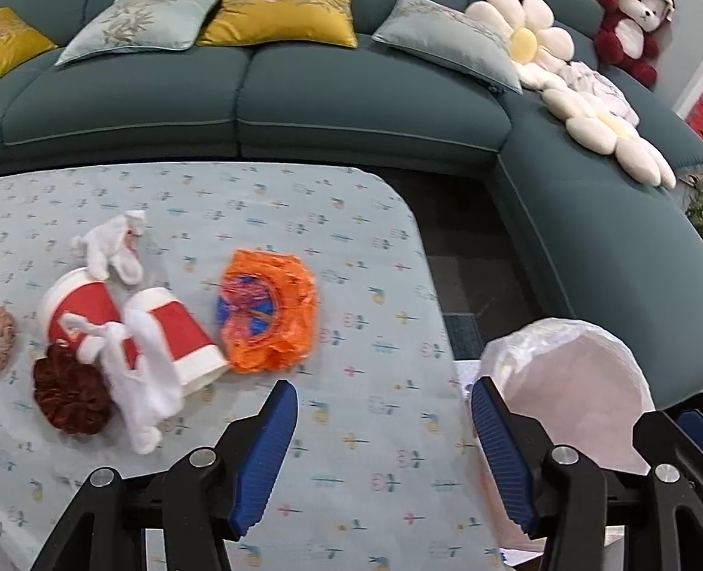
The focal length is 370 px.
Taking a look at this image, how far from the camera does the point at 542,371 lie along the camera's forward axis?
42.2 cm

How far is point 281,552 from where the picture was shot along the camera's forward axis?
0.217 meters

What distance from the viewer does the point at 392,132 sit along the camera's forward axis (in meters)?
0.828

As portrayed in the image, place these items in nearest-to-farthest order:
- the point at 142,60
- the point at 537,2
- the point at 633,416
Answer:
the point at 633,416, the point at 142,60, the point at 537,2

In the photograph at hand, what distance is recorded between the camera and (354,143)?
84.5 centimetres

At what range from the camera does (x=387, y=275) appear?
39.0 cm

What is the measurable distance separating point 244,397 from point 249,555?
130 mm

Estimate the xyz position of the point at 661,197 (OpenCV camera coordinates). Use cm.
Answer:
(90.7, -26.5, 77.9)

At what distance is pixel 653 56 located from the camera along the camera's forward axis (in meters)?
1.068

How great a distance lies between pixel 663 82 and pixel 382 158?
1.529 meters

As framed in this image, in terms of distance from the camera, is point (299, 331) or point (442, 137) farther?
point (442, 137)

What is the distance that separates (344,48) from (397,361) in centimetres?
85.8

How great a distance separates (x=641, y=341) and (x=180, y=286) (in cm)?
69.8

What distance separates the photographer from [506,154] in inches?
33.87

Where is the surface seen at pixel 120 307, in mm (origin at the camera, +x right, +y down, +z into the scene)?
(-224, 21, 305)

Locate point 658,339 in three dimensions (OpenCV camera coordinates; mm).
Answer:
(551, 97, 492)

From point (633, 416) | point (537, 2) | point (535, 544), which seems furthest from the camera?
point (537, 2)

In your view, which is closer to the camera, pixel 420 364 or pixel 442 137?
pixel 420 364

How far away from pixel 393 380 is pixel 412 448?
64 millimetres

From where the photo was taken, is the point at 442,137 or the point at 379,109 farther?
the point at 442,137

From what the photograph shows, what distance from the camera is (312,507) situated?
243 mm

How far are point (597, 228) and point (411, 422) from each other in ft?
1.968

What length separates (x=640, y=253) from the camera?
0.596 meters
